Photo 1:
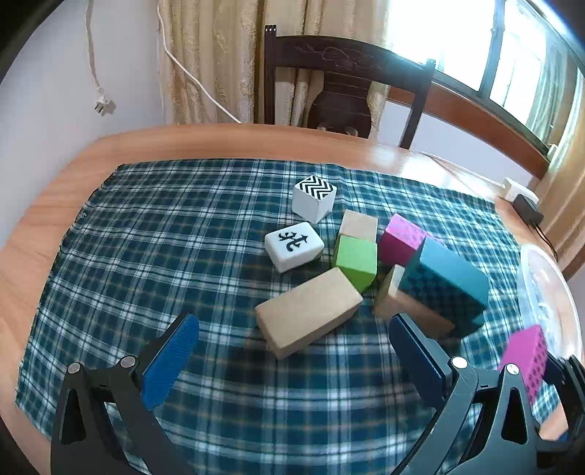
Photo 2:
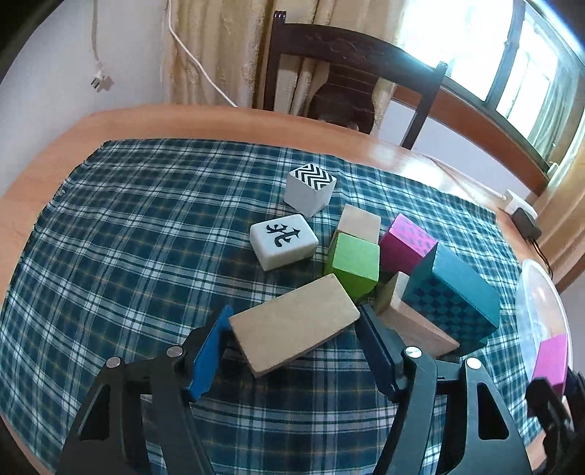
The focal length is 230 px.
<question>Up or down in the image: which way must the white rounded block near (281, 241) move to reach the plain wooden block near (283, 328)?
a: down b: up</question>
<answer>a</answer>
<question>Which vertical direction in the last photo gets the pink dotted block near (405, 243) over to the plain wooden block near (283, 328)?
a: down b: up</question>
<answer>a</answer>
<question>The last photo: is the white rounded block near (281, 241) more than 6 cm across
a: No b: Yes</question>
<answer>a</answer>
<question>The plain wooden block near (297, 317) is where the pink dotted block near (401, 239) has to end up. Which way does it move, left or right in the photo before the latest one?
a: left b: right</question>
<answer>a</answer>
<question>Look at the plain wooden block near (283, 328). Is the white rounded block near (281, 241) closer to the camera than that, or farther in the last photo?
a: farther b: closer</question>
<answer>a</answer>
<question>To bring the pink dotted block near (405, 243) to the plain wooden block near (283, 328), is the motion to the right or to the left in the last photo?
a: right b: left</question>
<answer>b</answer>
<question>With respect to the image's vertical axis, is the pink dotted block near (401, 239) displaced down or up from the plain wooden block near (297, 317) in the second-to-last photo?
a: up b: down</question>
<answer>a</answer>
